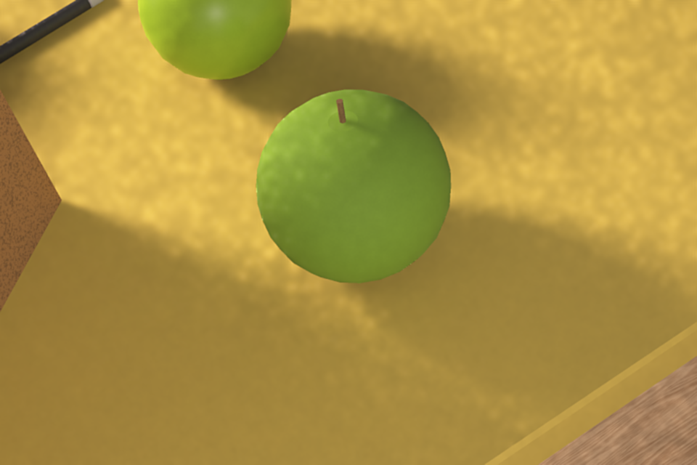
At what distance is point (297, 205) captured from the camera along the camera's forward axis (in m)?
0.326

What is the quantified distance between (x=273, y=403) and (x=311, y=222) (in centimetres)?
7.4

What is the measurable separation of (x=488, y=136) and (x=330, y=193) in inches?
5.00

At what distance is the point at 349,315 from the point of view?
0.362 m

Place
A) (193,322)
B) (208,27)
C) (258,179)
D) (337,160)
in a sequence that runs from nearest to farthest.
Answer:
1. (337,160)
2. (258,179)
3. (193,322)
4. (208,27)

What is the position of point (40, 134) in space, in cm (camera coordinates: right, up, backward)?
(-16.2, 5.1, -45.7)

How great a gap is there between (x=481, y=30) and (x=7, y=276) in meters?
0.271

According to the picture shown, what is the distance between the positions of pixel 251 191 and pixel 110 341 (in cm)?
9.7

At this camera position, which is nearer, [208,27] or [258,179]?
[258,179]

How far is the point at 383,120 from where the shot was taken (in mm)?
330

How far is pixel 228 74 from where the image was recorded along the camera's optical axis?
1.458 ft

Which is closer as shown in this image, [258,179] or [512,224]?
[258,179]

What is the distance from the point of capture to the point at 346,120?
1.081ft

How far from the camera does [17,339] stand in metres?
0.374

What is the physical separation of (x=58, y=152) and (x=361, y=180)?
201mm

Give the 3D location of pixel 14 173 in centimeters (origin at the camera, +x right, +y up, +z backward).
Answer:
(-14.8, 2.6, -38.5)

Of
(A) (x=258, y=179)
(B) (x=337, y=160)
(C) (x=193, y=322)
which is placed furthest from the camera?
(C) (x=193, y=322)

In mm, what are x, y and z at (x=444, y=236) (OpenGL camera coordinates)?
(42, -2, -383)

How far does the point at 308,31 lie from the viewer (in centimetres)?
48.6

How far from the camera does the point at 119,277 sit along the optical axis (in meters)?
0.389

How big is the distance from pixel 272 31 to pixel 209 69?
0.037 m

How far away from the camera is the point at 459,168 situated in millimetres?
407

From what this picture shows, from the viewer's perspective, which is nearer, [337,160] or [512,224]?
[337,160]
